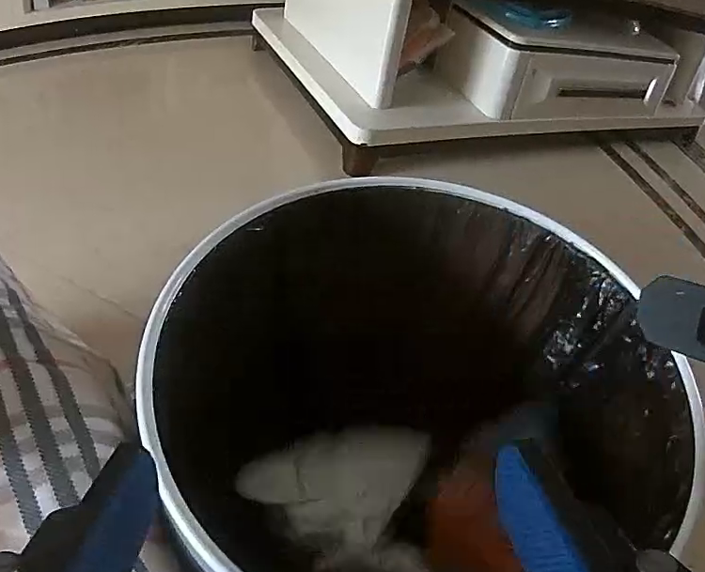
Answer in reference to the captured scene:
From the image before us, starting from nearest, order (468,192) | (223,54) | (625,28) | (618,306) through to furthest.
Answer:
(618,306) → (468,192) → (625,28) → (223,54)

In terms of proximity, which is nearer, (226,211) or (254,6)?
(226,211)

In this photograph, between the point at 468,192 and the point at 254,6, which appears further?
the point at 254,6

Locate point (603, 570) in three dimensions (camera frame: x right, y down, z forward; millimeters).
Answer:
(38, 42, 72)

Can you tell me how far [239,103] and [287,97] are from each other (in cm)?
12.3

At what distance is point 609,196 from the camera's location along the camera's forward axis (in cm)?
127.2

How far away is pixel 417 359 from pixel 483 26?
40.70 inches

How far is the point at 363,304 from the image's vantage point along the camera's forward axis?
0.920ft

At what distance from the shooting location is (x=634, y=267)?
110.3cm

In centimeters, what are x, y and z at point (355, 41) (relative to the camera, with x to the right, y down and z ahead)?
(1.0, -50.4, 112.1)

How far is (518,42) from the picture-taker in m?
1.074

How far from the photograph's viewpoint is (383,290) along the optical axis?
0.921 ft

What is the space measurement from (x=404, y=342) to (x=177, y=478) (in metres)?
0.169

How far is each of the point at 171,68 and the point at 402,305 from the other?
136.8 cm

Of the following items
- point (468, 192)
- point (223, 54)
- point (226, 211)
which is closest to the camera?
point (468, 192)

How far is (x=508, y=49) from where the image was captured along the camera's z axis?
1.080 meters

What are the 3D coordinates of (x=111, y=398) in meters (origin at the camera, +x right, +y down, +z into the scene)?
(-0.088, 0.041, 0.197)

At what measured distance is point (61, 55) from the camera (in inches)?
55.47

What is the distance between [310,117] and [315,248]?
44.20 inches

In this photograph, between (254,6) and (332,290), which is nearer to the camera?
(332,290)

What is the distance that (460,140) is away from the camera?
4.194 ft

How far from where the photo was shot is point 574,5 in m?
1.038

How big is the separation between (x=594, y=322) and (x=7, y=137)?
4.289ft
